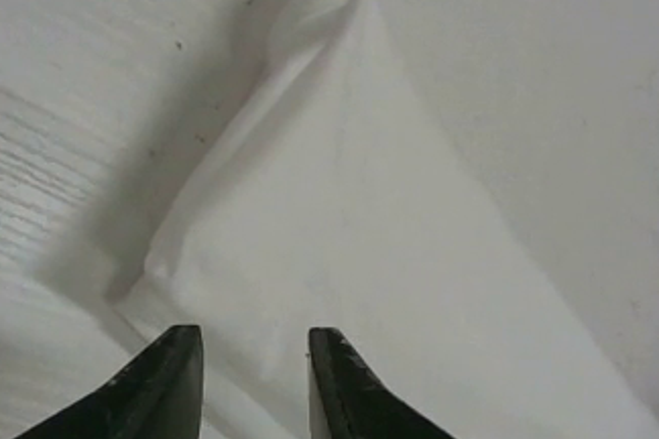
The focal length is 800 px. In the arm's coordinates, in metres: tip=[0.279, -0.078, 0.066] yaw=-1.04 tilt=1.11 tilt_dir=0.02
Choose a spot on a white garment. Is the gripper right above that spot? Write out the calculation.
White garment: pixel (334, 210)
Where the gripper would land: (90, 330)
Offset right in the picture ≈ 0.077 m
Offset up in the picture ≈ 0.032 m
Picture right, in the arm's axes = (cos(yaw), sin(yaw)) = (cos(-1.04), sin(-1.04)) = (0.506, -0.862)
Picture up, in the arm's axes = (-sin(yaw), cos(yaw)) = (0.862, 0.506)
Move = offset right × picture right + offset up × picture up = 0.077 × (0.506, -0.862) + 0.032 × (0.862, 0.506) = (0.067, -0.050) m
New position = tip + move = (0.279, -0.078) + (0.067, -0.050) = (0.346, -0.128) m
Distance to move = √(0.067² + (-0.050)²) = 0.084 m
Lined up (within 0.02 m)? 0.084 ≥ 0.02, so no
